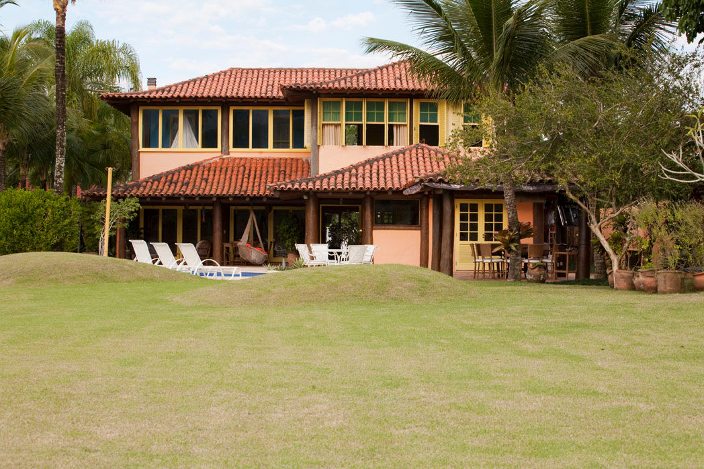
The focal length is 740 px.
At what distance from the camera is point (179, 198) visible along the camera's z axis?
22531 mm

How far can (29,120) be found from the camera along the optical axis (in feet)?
76.8

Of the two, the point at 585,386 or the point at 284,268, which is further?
the point at 284,268

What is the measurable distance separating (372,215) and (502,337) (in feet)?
41.3

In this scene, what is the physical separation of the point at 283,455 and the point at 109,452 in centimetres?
96

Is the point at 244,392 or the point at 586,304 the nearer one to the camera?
the point at 244,392

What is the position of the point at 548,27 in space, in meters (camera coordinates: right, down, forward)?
(4.51, -4.75, 17.03)

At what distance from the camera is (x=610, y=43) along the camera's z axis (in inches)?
677

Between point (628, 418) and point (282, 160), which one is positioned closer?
point (628, 418)

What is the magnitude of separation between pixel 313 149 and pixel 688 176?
11.4m

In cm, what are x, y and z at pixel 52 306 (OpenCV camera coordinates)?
(-440, 107, 1091)

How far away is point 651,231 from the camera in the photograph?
45.8ft

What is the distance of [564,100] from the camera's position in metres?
14.7

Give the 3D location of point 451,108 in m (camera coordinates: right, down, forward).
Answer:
(3.07, -3.89, 22.86)

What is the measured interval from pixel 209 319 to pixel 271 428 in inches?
210

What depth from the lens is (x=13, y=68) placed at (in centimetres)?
2308

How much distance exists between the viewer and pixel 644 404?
5.19 meters

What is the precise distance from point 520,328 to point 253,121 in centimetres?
1712

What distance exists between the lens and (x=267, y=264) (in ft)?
75.9

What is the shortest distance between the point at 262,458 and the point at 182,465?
427 millimetres

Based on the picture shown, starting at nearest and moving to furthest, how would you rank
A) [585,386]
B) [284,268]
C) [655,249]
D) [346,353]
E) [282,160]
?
1. [585,386]
2. [346,353]
3. [655,249]
4. [284,268]
5. [282,160]

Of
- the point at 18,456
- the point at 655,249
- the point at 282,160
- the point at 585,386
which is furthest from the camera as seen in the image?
the point at 282,160

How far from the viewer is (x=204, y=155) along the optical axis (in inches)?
962
